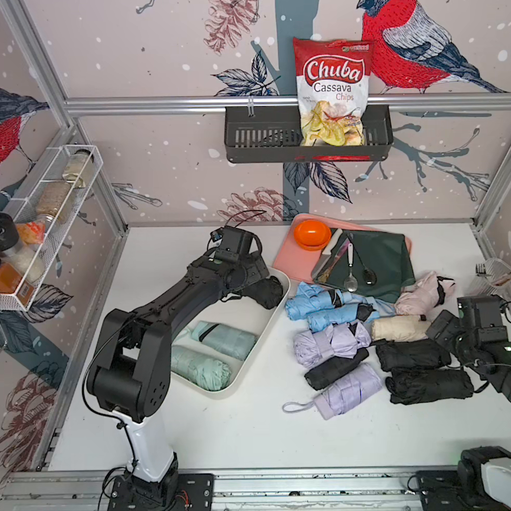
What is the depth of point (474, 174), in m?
1.179
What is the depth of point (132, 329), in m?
0.532
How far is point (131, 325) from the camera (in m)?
0.519
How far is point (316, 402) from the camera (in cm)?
84.5
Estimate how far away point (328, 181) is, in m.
1.184
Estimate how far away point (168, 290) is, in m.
0.597
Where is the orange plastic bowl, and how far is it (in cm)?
(310, 235), 114.5 cm
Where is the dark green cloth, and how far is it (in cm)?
(379, 264), 110.5 cm
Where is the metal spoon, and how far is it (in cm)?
(350, 283), 107.8 cm
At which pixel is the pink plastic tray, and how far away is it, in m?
(300, 218), 1.238 m
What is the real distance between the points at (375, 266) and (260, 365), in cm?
44.0
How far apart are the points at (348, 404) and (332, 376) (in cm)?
6.7
